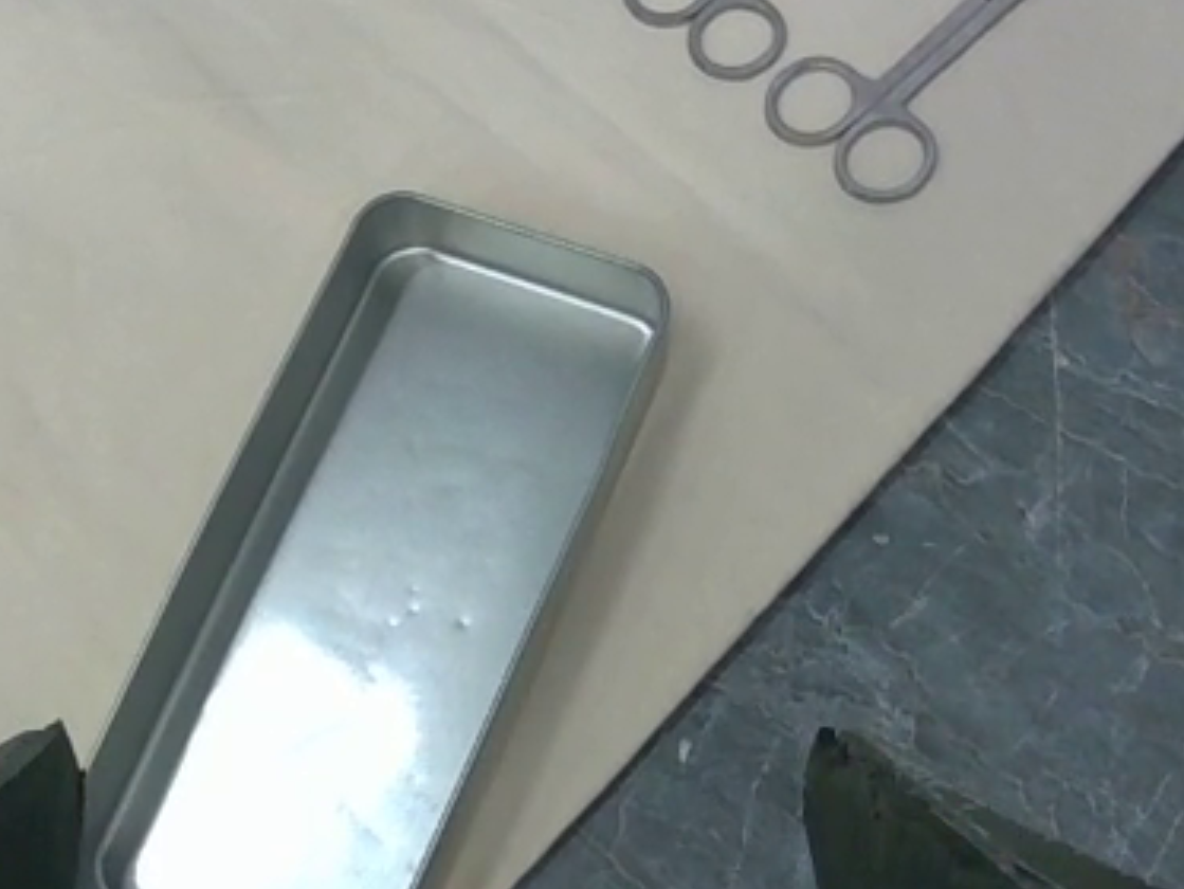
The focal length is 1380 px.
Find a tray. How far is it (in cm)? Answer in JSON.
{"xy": [455, 404], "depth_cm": 37.4}
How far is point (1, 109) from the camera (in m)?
0.417
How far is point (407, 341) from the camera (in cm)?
38.1
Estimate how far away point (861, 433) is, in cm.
35.7
